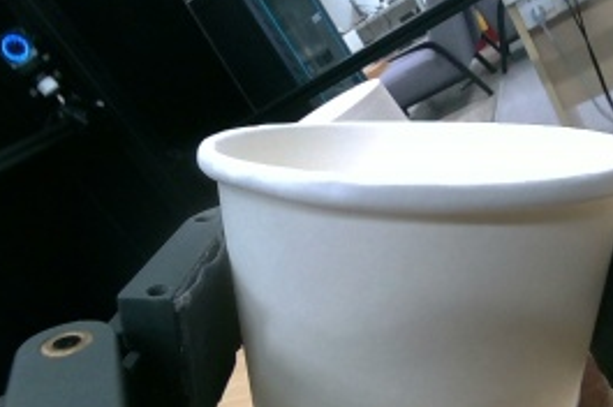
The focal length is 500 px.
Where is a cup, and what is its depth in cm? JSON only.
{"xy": [419, 234], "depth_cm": 5.7}
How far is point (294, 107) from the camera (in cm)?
130.6
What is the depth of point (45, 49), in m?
1.278
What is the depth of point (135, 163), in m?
1.400
